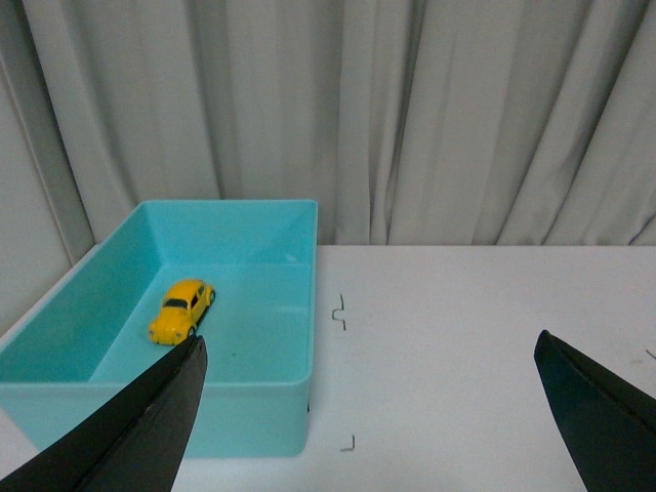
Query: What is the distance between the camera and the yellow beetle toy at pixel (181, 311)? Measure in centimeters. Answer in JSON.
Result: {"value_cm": 44}
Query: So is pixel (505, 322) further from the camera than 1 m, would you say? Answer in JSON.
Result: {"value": false}
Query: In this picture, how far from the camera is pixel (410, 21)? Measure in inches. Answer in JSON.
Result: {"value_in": 18}
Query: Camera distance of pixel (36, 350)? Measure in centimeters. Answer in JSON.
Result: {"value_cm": 35}
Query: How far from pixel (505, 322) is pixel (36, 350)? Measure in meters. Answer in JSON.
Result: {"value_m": 0.50}
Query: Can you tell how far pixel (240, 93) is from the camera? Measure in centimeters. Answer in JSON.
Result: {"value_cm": 50}
